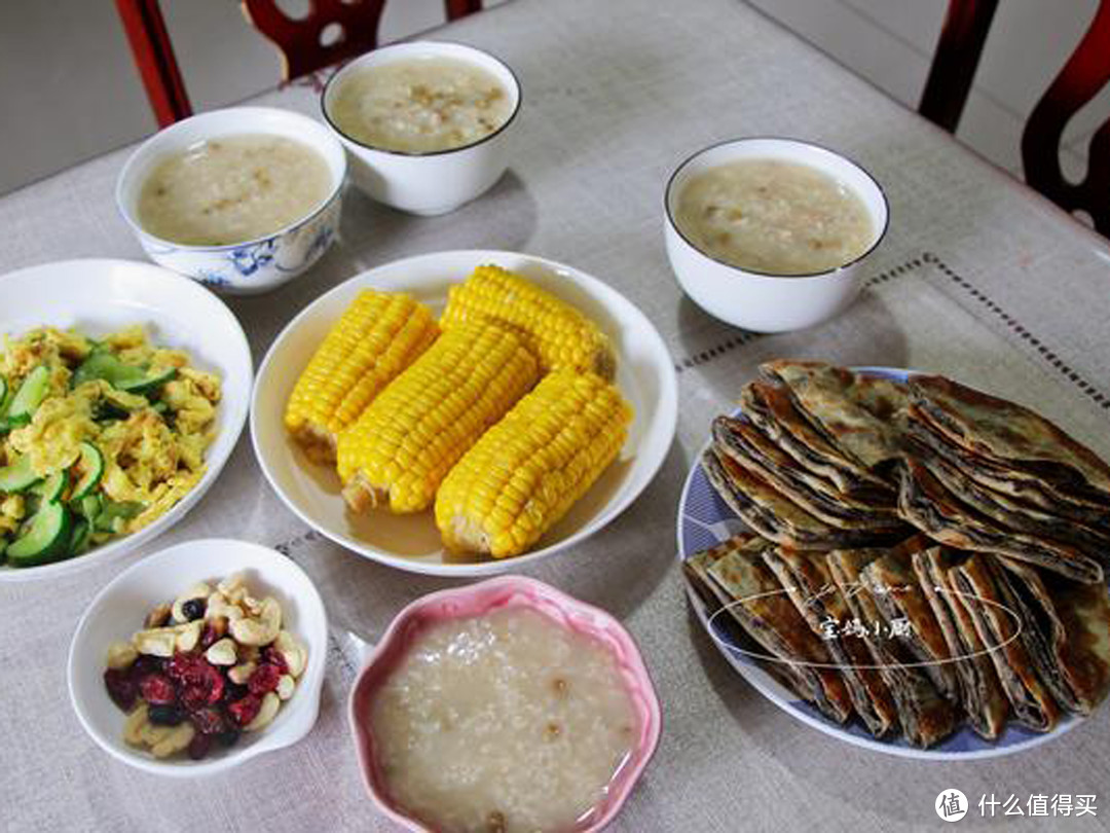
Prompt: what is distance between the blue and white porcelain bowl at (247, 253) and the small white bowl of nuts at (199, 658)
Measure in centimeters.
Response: Approx. 22.8 cm

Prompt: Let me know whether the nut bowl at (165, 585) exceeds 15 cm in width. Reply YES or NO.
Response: NO

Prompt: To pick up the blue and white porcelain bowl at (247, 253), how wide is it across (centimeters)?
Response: Approx. 11.6 cm

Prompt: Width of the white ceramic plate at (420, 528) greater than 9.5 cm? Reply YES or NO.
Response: YES

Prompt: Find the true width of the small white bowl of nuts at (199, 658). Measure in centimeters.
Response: Approx. 11.1 cm

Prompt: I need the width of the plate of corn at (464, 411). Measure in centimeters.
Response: Approx. 20.0 cm

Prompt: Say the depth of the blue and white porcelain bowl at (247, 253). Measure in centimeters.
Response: Approx. 81.1 cm

